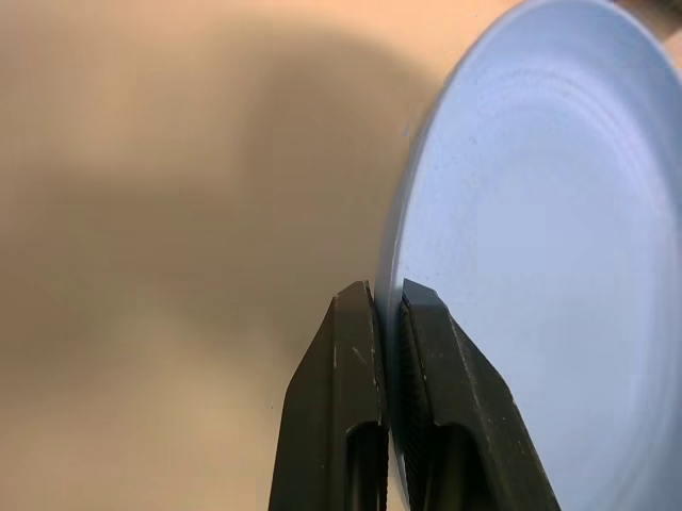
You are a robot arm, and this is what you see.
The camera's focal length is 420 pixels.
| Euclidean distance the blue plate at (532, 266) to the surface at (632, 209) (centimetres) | 7.9 |
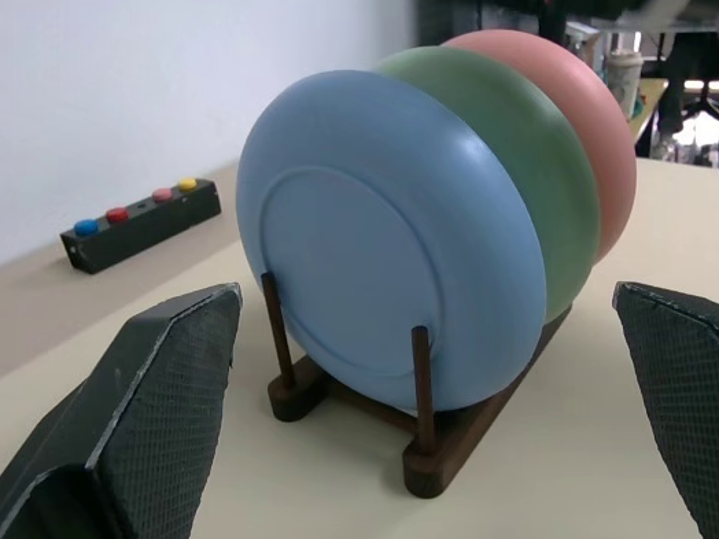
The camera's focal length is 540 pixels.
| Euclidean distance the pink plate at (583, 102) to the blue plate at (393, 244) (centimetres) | 15.2 |
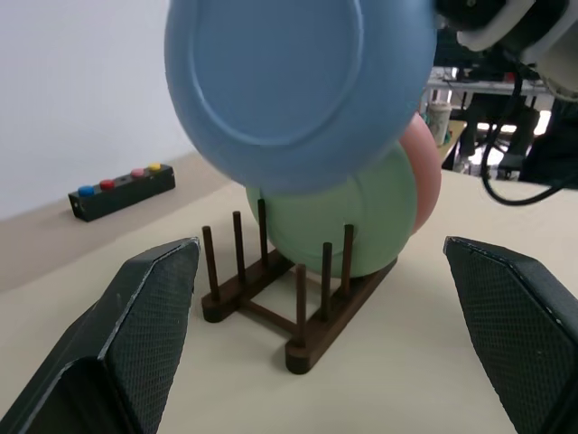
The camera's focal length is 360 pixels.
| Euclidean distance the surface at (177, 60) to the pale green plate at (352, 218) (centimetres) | 19.2 |
